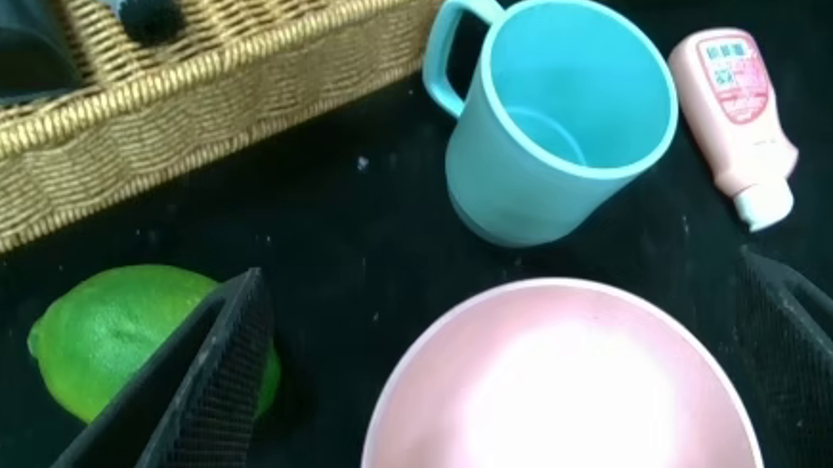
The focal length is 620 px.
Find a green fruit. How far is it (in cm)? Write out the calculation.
Position in the image: (106, 325)
Edge pixels: (48, 388), (161, 266)
Apparent size = √((161 − 48)² + (388 − 266)²) = 166 px
Physical size ≈ 5.4 cm
Depth = focal length × physical size ÷ apparent size = 620 × 5.4 ÷ 166 = 20.2 cm
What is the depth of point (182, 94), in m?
0.234
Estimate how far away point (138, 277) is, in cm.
21.4
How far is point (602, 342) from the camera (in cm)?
25.7
